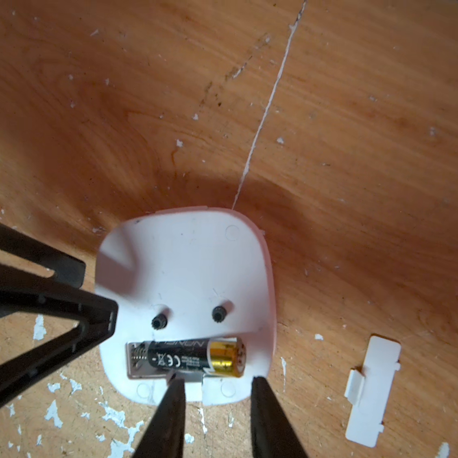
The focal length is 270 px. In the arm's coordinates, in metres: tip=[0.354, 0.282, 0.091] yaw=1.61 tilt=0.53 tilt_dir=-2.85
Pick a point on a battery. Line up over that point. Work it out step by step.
Battery: pixel (215, 356)
Going straight down, the gripper lands at: (229, 366)
Offset right in the picture ≈ -0.006 m
Offset up in the picture ≈ 0.002 m
Picture right, in the arm's axes = (cos(yaw), sin(yaw)) = (cos(1.61), sin(1.61)) = (-0.039, 0.999)
Picture up, in the arm's axes = (-sin(yaw), cos(yaw)) = (-0.999, -0.039)
Move = offset right * picture right + offset up * picture up = -0.006 * (-0.039, 0.999) + 0.002 * (-0.999, -0.039) = (-0.002, -0.006) m
Goal = tip + move = (0.354, 0.282) + (-0.002, -0.006) = (0.352, 0.276) m
Distance to move = sqrt((-0.002)^2 + (-0.006)^2) = 0.006 m
Lined up to begin with (within 0.02 m)? 0.006 < 0.02, so yes
